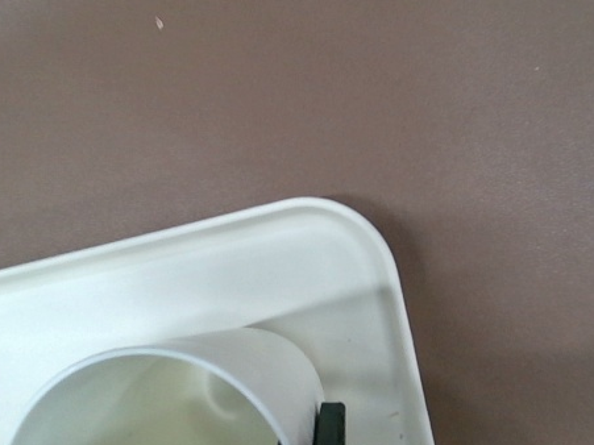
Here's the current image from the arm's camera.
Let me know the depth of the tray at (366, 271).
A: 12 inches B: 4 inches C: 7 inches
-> C
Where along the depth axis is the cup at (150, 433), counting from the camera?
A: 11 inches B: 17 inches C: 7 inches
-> C
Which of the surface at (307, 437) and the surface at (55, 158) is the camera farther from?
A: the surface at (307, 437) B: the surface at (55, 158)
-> B
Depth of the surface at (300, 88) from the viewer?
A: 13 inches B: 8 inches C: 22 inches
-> B
